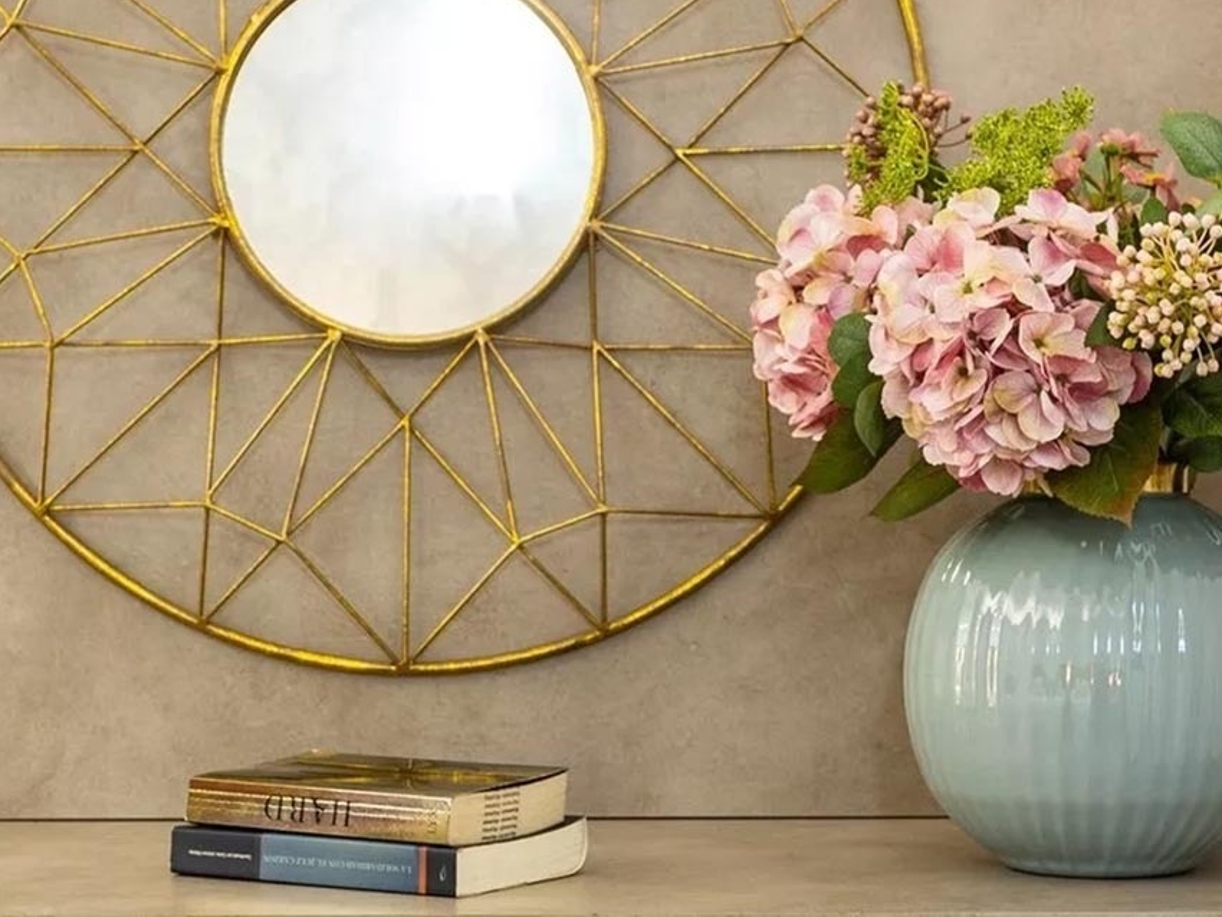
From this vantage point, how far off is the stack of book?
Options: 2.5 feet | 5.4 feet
5.4 feet
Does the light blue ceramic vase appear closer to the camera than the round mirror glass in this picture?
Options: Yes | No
Yes
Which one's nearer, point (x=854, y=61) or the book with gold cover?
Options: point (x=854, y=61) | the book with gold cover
the book with gold cover
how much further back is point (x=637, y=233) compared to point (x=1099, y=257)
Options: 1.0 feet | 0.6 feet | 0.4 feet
1.0 feet
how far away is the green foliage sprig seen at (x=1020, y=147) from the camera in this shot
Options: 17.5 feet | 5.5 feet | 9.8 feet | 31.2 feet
5.5 feet
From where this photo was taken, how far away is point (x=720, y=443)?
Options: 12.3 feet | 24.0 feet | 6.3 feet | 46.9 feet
6.3 feet
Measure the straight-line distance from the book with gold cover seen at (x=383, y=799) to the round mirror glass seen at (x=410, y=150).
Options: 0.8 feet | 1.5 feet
1.5 feet
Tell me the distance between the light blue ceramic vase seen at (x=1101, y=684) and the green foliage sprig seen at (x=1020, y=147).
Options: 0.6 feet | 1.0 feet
1.0 feet
